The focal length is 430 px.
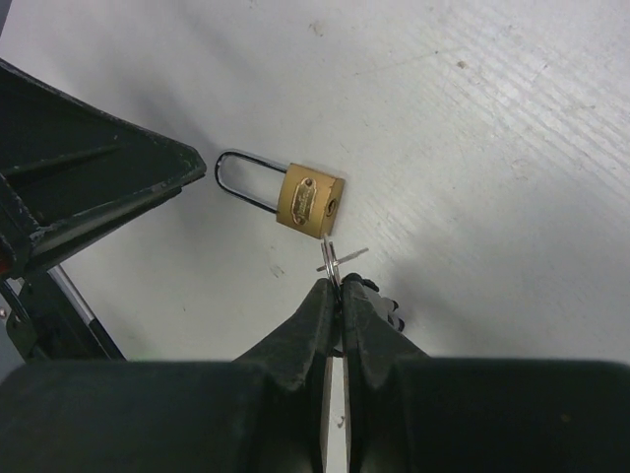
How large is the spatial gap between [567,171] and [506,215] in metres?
0.027

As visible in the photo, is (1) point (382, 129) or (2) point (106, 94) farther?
(2) point (106, 94)

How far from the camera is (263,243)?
22.7 centimetres

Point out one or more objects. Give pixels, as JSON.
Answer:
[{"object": "thin silver key", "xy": [328, 258]}]

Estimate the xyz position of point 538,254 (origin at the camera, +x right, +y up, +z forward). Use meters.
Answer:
(0.087, -0.007, 0.160)

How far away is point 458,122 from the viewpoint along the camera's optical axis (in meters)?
0.170

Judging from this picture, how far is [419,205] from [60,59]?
0.869 ft

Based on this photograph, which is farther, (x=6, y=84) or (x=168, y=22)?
(x=168, y=22)

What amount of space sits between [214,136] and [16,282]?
22.0cm

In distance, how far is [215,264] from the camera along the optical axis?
0.808 feet

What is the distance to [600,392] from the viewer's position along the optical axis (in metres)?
0.031

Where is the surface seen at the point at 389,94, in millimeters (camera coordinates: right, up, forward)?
(33, 62, 184)

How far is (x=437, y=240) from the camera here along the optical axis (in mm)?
180

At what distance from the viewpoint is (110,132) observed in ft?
0.574

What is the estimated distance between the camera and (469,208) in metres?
0.172

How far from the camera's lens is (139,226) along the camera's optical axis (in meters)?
0.275

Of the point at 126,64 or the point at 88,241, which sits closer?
the point at 88,241

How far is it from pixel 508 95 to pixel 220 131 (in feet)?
0.475
